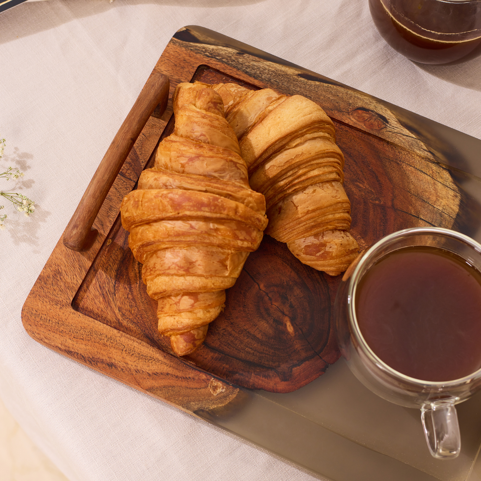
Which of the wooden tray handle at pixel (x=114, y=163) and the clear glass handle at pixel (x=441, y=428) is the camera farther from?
wooden tray handle
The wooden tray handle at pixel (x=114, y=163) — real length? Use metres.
0.12
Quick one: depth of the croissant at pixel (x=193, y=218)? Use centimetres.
35
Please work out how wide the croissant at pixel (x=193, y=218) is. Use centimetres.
8
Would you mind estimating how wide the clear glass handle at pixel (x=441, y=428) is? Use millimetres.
18
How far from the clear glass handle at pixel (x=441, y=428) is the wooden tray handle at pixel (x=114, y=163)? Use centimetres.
24
